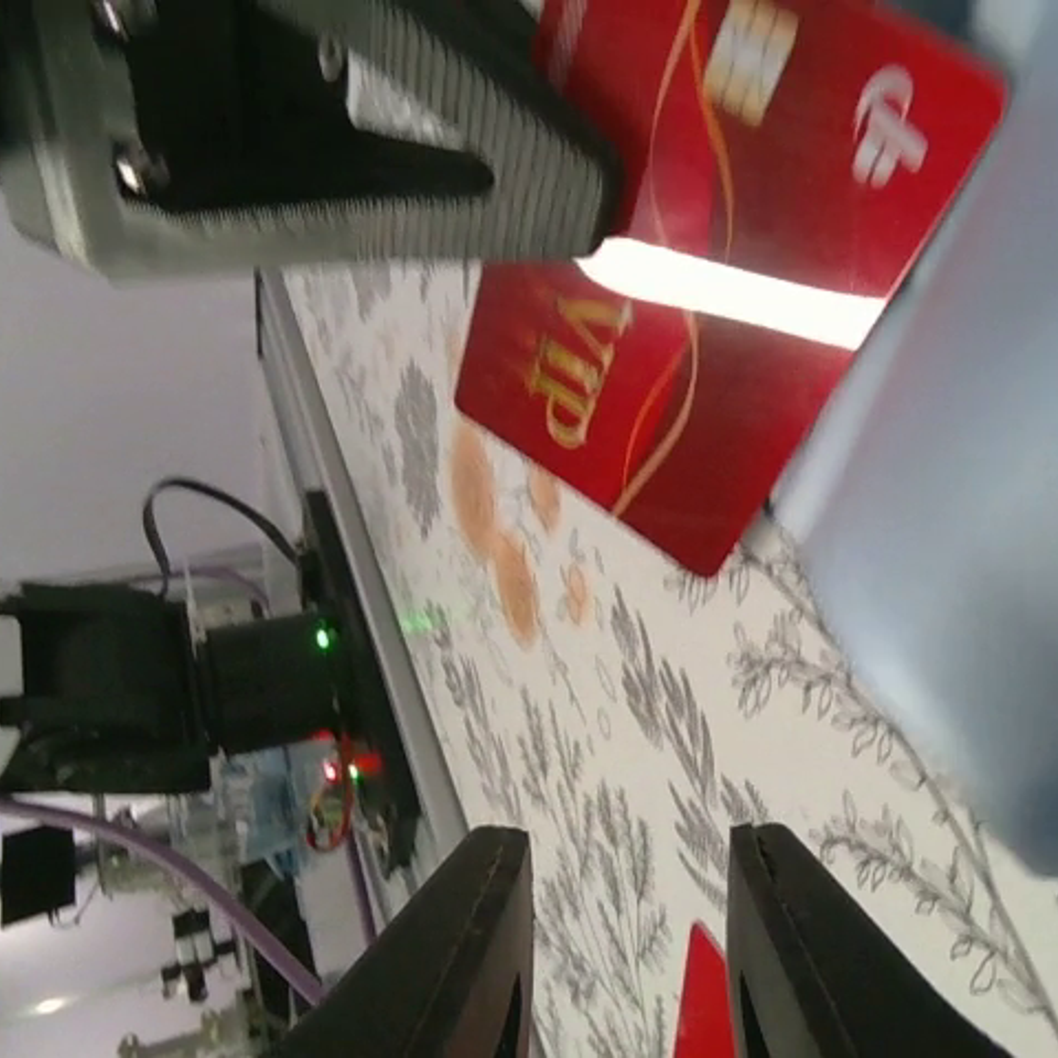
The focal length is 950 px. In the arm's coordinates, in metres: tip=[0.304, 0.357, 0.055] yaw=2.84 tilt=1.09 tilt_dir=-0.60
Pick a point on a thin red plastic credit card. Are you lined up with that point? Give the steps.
Thin red plastic credit card: pixel (796, 115)
Where the gripper would land if it went straight down: (976, 779)
Error right in the image ≈ -0.015 m
Error up in the image ≈ 0.078 m
Image right, in the arm's axes = (cos(yaw), sin(yaw)) = (cos(2.84), sin(2.84)) = (-0.955, 0.297)
Image up, in the arm's axes = (-sin(yaw), cos(yaw)) = (-0.297, -0.955)
Move = error right × image right + error up × image up = -0.015 × (-0.955, 0.297) + 0.078 × (-0.297, -0.955) = (-0.009, -0.079) m
New position = tip + move = (0.304, 0.357) + (-0.009, -0.079) = (0.295, 0.278) m
Length of the move = √((-0.009)² + (-0.079)²) = 0.080 m
Lined up (within 0.02 m)? 0.080 ≥ 0.02, so no
